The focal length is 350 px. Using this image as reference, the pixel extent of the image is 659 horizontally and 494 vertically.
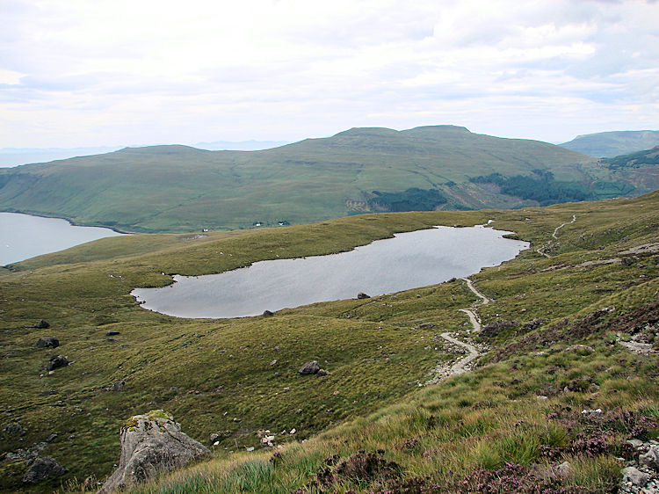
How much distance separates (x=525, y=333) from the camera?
26.7 metres

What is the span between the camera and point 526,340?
75.6 feet

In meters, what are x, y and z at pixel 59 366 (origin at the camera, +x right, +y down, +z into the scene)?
(-27.67, 12.28, 36.09)

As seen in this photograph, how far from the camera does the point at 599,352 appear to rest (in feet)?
55.2

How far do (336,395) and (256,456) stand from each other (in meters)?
15.0

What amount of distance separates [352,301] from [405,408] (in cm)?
4464

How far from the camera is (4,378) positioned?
32594 millimetres

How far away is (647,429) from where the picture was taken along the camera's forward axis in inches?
283

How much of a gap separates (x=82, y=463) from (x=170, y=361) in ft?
46.3

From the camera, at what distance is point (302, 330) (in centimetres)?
3766

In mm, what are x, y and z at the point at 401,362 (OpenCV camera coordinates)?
(5683, 9169, 27969)

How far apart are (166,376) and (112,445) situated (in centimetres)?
908

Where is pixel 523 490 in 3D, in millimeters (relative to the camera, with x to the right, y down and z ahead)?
(3034, 3805, 5520)

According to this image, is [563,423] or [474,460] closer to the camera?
[474,460]

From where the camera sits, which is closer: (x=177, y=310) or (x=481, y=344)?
(x=481, y=344)

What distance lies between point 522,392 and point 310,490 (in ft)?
38.7

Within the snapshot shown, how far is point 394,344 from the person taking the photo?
32250mm

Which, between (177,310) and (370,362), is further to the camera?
(177,310)

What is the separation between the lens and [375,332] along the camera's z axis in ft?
118

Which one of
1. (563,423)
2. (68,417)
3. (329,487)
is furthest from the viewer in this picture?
(68,417)

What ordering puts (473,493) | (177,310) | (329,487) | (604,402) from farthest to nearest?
(177,310), (604,402), (329,487), (473,493)

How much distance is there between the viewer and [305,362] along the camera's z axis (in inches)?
1223

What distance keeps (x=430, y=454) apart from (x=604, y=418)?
434 cm
